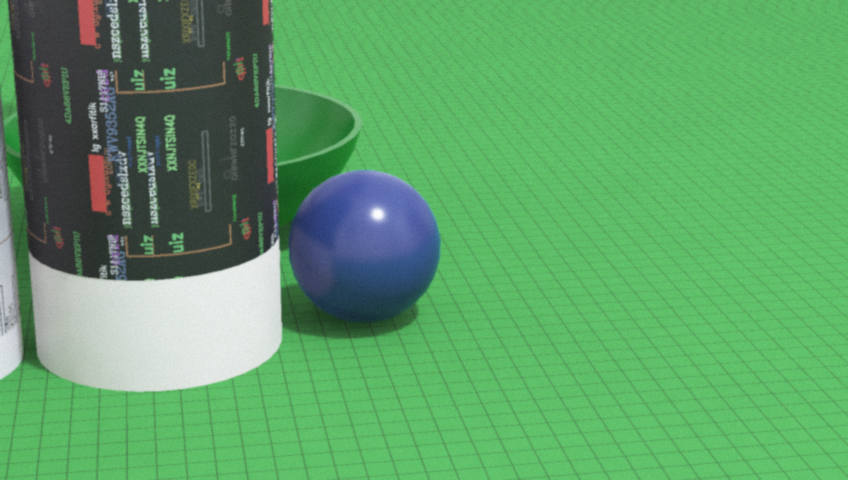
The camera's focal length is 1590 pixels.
[request] Nearer to camera: the ball @ column 364, row 246, or point column 279, row 42?
[reply] The ball @ column 364, row 246
[request] How far from point column 279, row 42 is the ball @ column 364, row 246?
[reply] 51.4 centimetres
[request] How far is point column 580, row 21 to point column 160, row 283?
[reply] 65.0 centimetres
[request] how about point column 378, row 302, is it farther than 42 centimetres from the camera
[reply] Yes
[request] distance point column 75, row 286 and point column 221, row 79
[reply] 8.6 centimetres
